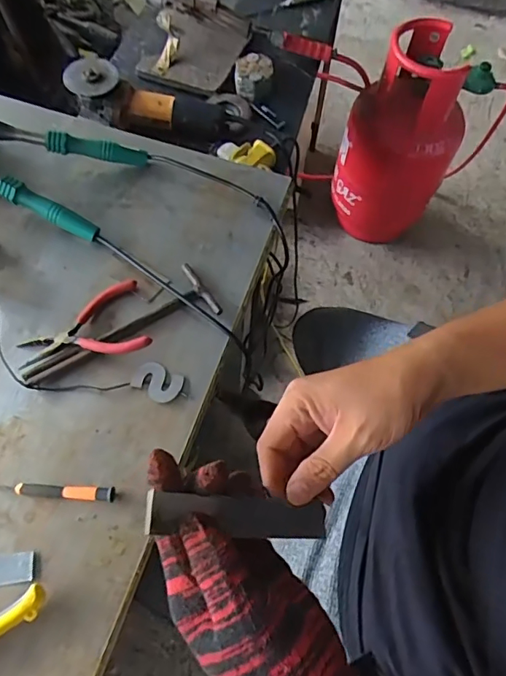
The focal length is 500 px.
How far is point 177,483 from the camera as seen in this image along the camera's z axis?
12.27 inches

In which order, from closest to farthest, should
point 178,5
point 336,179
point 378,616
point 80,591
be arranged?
point 378,616, point 80,591, point 178,5, point 336,179

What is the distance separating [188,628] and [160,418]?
0.27 meters

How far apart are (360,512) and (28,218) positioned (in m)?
0.54

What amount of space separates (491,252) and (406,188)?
0.41m

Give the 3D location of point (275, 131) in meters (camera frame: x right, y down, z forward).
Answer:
(0.042, -0.390, 0.947)

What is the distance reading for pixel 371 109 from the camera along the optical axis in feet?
4.07

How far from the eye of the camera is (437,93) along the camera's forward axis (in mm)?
1157

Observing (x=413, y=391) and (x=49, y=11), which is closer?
(x=413, y=391)

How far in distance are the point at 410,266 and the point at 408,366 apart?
131.4 centimetres

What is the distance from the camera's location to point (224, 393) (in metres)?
1.29

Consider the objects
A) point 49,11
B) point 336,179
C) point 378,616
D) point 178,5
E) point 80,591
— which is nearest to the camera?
point 378,616

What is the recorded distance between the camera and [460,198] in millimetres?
1651

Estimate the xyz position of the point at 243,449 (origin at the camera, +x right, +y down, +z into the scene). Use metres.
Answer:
(-0.025, 0.288, 1.294)

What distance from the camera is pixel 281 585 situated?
0.32 m

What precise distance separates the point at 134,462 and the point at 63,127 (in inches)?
19.37

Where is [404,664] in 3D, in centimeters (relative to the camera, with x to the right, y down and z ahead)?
(11.8, 25.4, 39.0)

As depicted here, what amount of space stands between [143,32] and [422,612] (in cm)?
114.1

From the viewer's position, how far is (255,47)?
1009mm

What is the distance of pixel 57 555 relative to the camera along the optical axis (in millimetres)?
474

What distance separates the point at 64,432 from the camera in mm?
523

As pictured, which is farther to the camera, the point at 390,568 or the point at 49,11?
the point at 49,11

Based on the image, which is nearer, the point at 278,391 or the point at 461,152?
the point at 278,391
